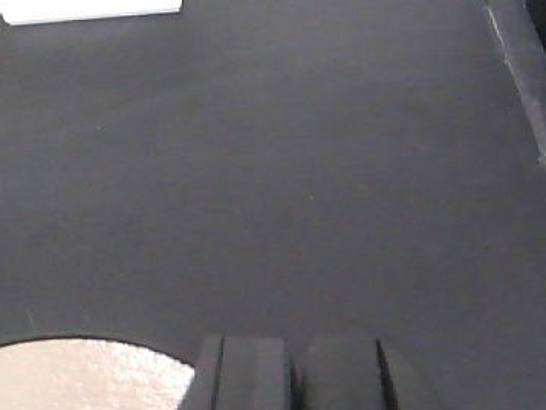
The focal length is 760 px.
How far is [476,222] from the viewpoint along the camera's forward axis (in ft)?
1.311

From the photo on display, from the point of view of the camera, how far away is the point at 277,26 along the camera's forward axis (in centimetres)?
53.4

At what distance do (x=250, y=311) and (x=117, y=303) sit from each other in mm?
69

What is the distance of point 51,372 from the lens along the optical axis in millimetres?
318

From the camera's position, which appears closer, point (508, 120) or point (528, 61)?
point (508, 120)

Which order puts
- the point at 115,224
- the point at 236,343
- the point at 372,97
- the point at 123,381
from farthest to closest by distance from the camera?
1. the point at 372,97
2. the point at 115,224
3. the point at 123,381
4. the point at 236,343

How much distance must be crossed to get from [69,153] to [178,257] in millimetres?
114

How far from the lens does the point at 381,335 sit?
0.362 meters

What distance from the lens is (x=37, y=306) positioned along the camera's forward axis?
396 millimetres

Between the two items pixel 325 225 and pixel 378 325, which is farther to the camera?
pixel 325 225

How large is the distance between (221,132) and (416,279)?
159 mm

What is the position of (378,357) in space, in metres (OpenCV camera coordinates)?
(0.015, 0.022, 0.110)

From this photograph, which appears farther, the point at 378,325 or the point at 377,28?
the point at 377,28

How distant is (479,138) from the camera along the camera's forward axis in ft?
1.445

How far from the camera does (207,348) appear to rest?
0.372 feet

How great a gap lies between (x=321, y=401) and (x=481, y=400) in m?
0.258

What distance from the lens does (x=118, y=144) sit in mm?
470

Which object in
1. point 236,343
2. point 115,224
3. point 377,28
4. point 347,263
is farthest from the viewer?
point 377,28

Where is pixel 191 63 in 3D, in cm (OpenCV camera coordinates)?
(-5.5, -9.6, 51.6)

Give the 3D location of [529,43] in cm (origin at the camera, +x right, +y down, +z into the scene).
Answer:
(16.8, -10.6, 49.0)

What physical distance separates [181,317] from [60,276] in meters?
0.074

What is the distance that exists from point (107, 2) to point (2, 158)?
0.147 metres

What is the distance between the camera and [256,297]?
15.12 inches
